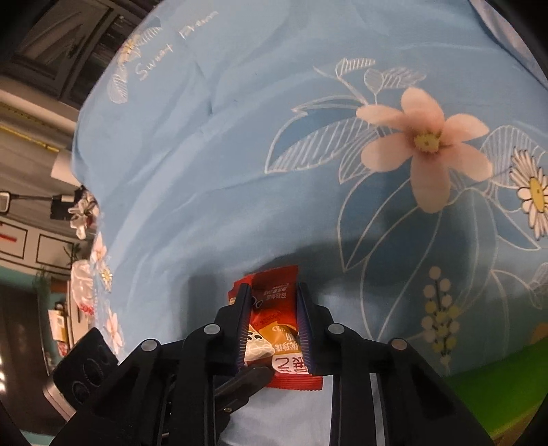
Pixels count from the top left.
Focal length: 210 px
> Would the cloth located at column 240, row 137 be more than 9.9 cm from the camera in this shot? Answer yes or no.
yes
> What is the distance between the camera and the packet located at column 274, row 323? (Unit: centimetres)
11.0 cm
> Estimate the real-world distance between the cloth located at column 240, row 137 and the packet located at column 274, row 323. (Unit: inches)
7.0 in
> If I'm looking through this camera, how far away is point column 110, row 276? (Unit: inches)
12.5 in
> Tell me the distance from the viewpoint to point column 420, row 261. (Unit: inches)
4.0 in
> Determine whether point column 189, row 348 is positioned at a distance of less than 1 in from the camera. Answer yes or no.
no
